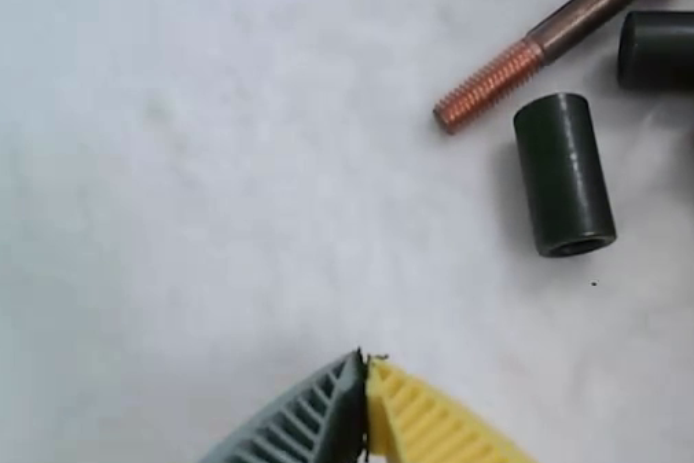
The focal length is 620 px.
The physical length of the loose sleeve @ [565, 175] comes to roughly 0.037 meters.
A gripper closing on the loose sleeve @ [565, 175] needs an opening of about 0.018 meters.
